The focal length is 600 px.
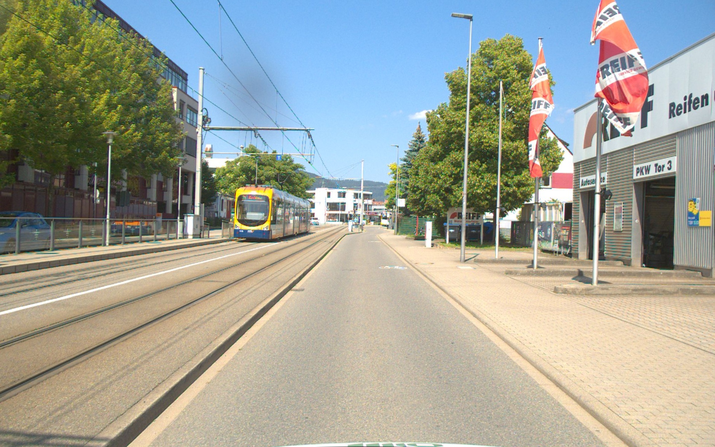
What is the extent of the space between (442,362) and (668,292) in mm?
8347

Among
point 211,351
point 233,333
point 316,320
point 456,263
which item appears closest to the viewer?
point 211,351

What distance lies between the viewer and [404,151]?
239 feet

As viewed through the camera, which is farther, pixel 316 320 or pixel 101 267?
pixel 101 267

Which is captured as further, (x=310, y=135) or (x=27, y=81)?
(x=310, y=135)

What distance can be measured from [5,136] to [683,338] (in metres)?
22.7

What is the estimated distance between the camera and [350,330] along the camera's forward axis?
8.53m

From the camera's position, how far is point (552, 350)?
6950mm

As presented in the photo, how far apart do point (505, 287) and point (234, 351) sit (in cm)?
817

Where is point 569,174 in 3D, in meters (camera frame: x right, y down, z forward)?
(19.99, -4.21, 58.34)

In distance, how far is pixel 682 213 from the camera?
61.9 ft

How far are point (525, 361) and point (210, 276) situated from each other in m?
9.46

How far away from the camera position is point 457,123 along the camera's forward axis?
116 ft

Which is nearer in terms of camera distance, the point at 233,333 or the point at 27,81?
the point at 233,333

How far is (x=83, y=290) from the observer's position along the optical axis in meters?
10.9

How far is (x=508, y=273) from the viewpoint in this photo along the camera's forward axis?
17386 mm

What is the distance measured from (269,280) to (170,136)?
26102 mm

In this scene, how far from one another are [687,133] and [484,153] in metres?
17.9

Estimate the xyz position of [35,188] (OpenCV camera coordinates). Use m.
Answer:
(-20.16, -1.85, 36.98)

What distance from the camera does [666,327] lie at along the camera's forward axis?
853cm

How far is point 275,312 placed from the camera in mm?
10089

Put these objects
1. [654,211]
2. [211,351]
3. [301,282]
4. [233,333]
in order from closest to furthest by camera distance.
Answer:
[211,351] < [233,333] < [301,282] < [654,211]

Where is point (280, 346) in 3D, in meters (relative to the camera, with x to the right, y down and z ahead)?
(-1.00, 1.46, 7.30)
